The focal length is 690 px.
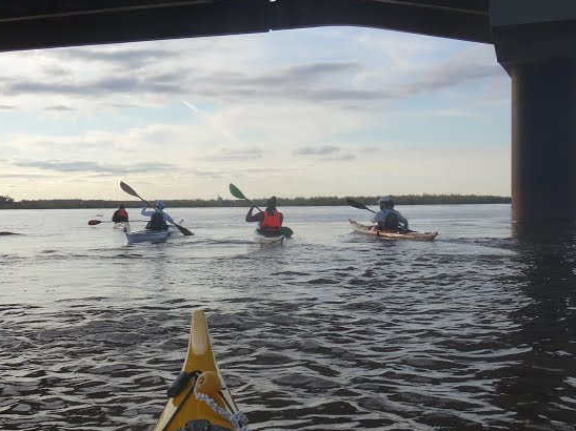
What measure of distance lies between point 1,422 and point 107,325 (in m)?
4.12

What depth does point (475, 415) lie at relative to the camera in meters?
5.34

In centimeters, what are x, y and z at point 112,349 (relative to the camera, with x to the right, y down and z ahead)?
(-203, 155, 783)

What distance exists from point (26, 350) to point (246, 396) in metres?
3.25

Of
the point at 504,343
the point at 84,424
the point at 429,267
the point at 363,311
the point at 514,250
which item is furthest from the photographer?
the point at 514,250

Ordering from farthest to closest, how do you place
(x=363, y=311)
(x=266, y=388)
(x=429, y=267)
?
(x=429, y=267)
(x=363, y=311)
(x=266, y=388)

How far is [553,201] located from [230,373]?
21.5m

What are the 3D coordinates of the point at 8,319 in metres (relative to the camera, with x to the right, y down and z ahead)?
(-4.07, 1.51, 9.83)

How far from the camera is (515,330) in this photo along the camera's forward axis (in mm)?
8659

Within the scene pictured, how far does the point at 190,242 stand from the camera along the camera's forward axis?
85.2 feet

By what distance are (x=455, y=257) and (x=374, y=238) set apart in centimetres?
716

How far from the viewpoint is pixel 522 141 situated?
1008 inches

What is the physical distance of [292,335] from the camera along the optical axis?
28.1ft

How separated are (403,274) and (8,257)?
40.7 ft

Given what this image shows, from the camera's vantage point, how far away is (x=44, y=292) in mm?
12699

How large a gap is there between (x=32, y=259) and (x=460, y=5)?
15150 mm

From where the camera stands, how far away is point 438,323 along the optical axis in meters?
9.16

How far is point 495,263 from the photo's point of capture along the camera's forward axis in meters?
16.2

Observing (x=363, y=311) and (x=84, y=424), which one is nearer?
(x=84, y=424)

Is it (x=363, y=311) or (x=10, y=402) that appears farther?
(x=363, y=311)

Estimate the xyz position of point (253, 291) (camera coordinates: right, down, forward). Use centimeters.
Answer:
(-64, 139, 1255)

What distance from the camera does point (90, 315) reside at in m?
10.1

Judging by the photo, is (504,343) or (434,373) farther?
(504,343)
